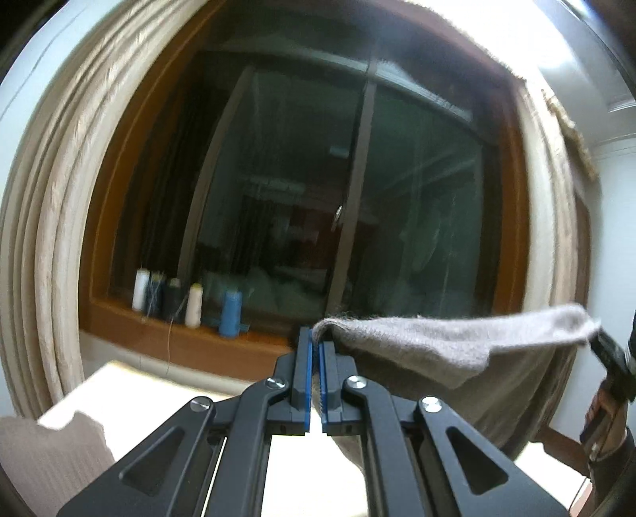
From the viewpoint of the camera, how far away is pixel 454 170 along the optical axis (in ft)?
2.753

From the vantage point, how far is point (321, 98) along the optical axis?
0.748 meters

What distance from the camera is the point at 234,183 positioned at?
694 millimetres

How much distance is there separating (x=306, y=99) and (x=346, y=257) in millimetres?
600

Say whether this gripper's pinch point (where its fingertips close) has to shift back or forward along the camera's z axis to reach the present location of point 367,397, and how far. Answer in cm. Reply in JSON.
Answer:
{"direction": "back", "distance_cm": 6.1}

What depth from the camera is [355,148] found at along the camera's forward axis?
29.59 inches

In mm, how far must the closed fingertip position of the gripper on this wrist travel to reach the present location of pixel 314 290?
576

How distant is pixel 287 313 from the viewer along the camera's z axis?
0.683m

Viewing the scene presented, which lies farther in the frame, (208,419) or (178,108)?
(178,108)

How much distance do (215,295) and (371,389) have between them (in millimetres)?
645

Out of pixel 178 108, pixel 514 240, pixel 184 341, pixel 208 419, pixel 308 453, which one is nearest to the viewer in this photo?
pixel 208 419

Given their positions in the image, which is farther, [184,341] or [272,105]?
[272,105]

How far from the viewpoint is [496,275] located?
31.85 inches

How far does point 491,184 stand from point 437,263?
1.673 ft

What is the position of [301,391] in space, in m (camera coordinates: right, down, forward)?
(-0.004, 0.041, 0.074)

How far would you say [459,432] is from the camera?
0.050m

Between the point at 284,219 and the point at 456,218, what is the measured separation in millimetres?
671

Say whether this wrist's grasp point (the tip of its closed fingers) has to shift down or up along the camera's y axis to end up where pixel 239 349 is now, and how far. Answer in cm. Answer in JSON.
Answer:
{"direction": "down", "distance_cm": 16.0}

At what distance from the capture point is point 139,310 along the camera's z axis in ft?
1.633

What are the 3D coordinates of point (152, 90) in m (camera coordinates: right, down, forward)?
(-0.506, -0.558, 0.481)

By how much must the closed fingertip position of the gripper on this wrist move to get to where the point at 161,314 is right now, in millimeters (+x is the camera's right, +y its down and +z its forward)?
(-365, 79, 368)

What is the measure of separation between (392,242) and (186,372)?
0.725 metres

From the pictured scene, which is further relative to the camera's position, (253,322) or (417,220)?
(417,220)

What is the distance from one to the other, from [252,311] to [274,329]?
0.080 metres

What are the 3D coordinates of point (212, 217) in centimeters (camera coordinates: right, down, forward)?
(-29.8, -14.8, 67.2)

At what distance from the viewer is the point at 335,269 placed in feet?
2.334

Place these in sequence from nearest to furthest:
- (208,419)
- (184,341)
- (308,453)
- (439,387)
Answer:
(208,419)
(439,387)
(308,453)
(184,341)
